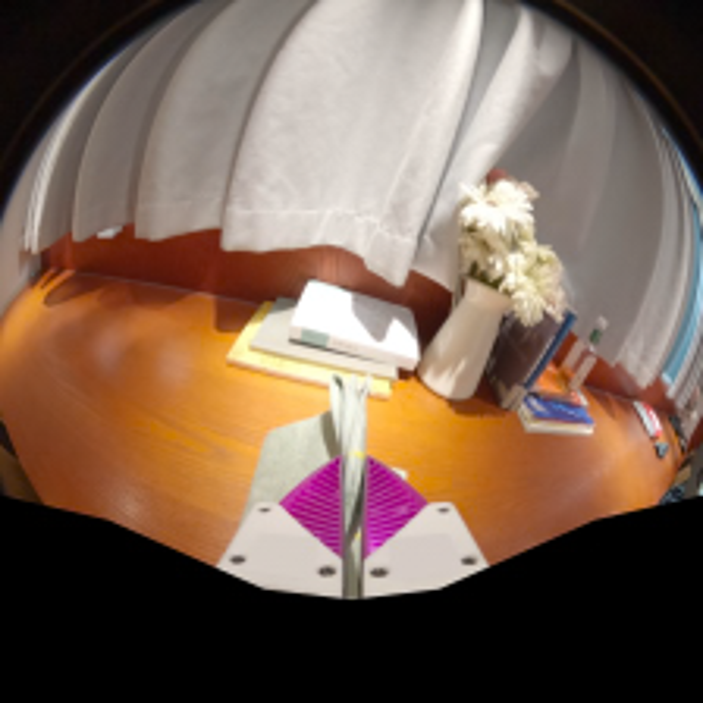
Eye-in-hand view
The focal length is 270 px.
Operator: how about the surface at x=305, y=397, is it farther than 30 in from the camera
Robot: no
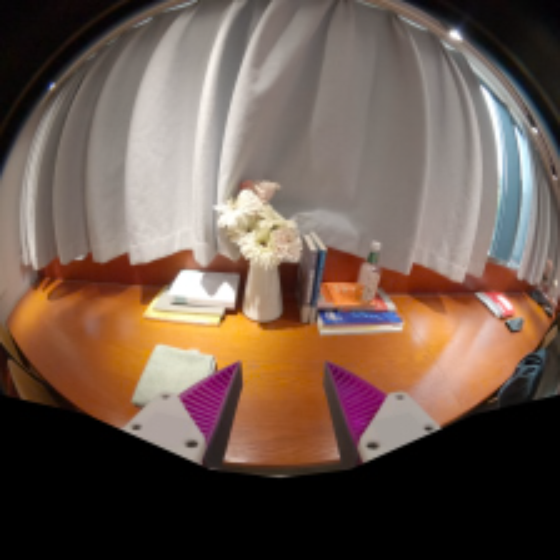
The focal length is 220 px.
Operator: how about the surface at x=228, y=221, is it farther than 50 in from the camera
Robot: no
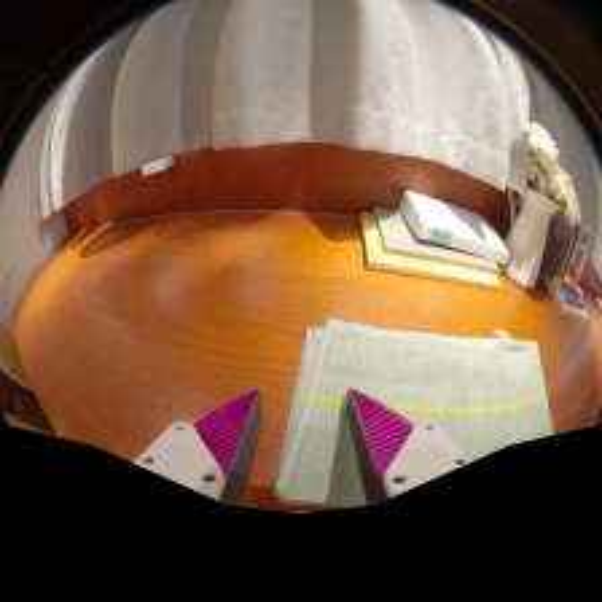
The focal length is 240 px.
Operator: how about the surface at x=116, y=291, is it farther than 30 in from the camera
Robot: no
